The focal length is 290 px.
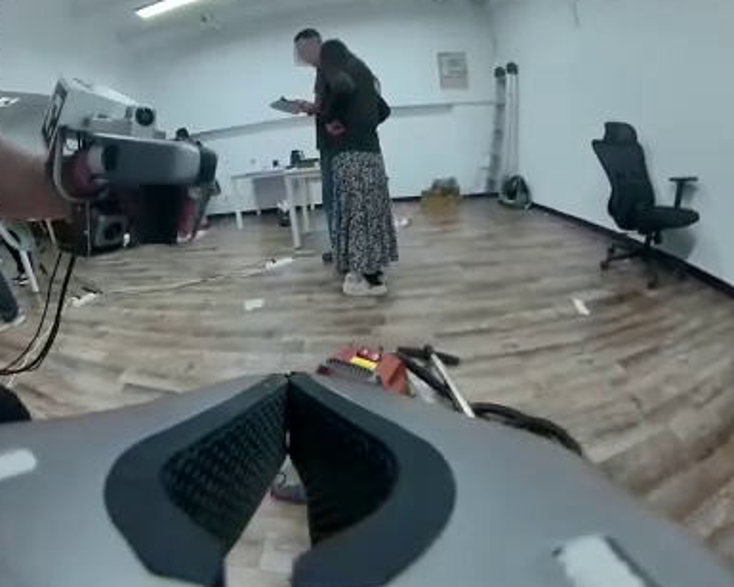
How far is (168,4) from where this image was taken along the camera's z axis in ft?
6.48

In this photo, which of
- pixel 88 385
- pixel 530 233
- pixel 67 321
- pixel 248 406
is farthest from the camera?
pixel 530 233

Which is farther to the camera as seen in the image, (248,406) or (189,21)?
(189,21)

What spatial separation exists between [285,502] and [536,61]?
4861 mm

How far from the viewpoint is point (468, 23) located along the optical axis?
3.35 m

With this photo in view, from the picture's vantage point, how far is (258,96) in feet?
12.02

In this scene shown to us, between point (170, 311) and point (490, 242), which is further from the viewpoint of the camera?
point (490, 242)

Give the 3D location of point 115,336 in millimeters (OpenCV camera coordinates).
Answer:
(-1633, 371, 1481)

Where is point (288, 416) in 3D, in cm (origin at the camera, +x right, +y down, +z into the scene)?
(-2.8, 4.9, 10.9)

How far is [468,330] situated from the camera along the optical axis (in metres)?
1.71

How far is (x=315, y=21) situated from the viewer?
126.37 inches

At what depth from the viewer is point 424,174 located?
4.64 meters

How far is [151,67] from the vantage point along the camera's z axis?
9.863 ft

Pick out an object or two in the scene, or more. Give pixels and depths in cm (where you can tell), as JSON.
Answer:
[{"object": "red vacuum cleaner", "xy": [361, 370], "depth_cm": 69.8}, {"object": "person", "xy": [347, 159]}]

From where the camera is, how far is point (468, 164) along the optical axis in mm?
4639

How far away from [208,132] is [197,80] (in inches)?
36.74

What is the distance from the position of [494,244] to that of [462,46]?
3270 millimetres

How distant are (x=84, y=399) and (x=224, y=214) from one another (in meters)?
3.98
